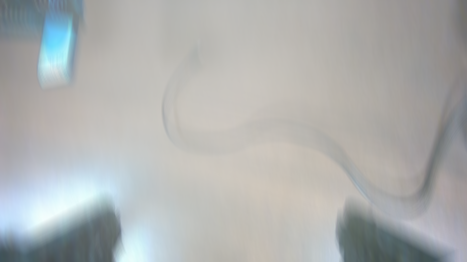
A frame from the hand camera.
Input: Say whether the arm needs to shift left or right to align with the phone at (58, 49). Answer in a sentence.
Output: I'm going with left.
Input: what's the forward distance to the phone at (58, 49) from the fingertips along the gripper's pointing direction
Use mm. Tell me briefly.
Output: 258 millimetres.
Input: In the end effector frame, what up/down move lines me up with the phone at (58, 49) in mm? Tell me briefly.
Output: Just 39 millimetres up.
